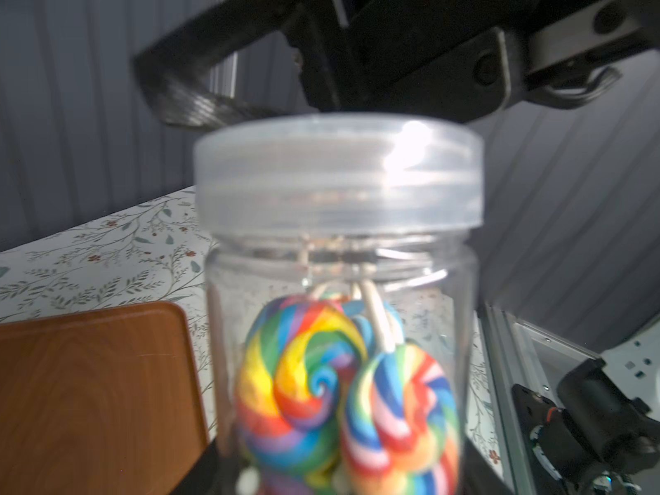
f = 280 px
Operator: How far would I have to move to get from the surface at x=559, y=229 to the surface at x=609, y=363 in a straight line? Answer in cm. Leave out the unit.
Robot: 30.9
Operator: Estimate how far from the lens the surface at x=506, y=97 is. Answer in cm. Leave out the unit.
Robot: 6.3
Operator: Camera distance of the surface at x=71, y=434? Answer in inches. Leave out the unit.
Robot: 9.9
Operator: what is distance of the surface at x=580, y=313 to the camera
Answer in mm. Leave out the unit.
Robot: 570
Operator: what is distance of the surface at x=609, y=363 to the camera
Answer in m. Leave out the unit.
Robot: 0.287
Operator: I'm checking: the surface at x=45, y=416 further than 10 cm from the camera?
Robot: yes
